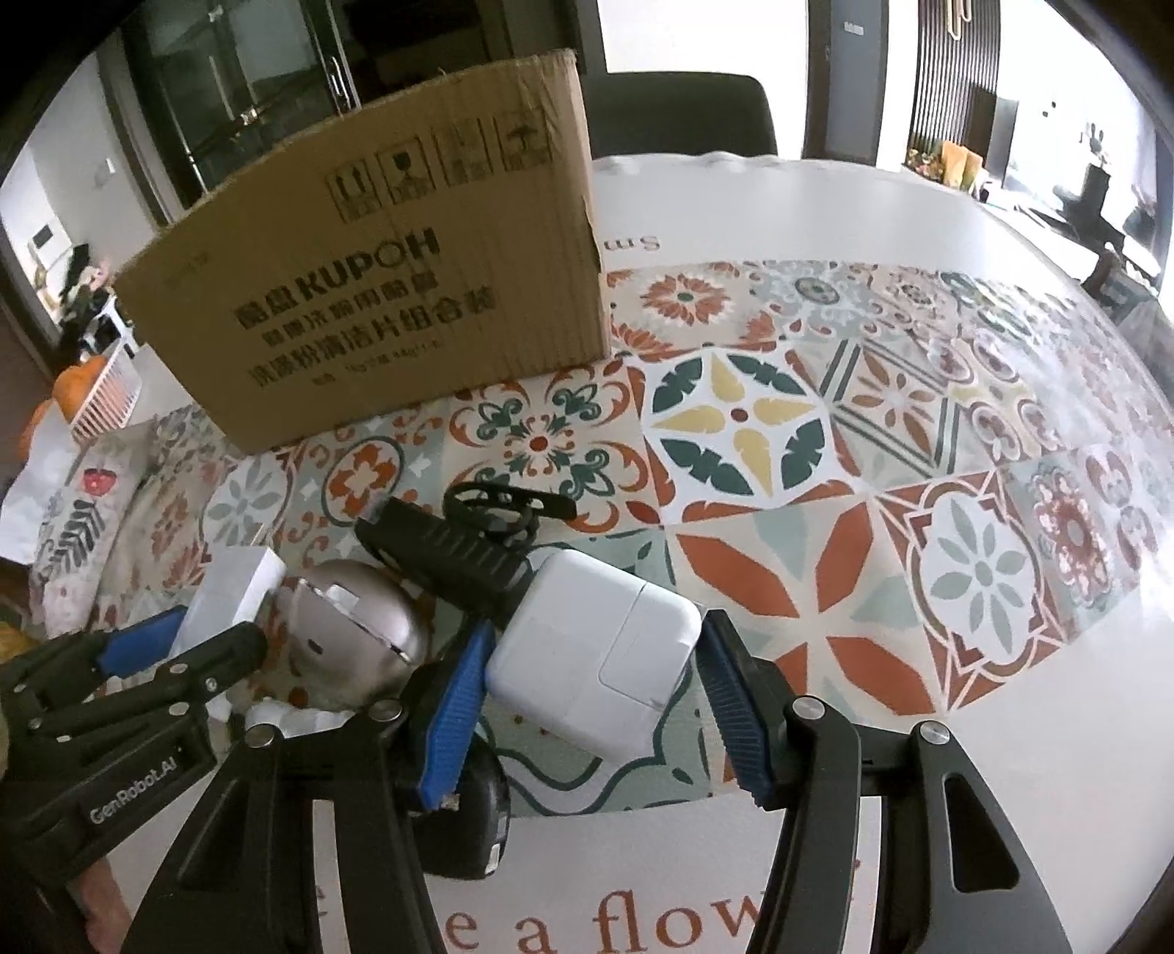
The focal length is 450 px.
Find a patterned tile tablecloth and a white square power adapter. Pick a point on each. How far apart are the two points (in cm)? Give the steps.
Patterned tile tablecloth: pixel (808, 513), depth ~ 16.7 cm
White square power adapter: pixel (595, 654), depth ~ 10.0 cm
Gap in the image plane ~ 9.1 cm
Depth gap = 16.7 - 10.0 = 6.7 cm
Straight-line distance = sqrt(gap in the image plane**2 + depth gap**2) = sqrt(9.1**2 + 6.7**2) = 11.3 cm
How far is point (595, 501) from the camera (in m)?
0.182
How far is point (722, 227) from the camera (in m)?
0.301
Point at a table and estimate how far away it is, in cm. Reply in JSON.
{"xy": [538, 422], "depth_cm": 20.8}
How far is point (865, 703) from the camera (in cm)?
12.6
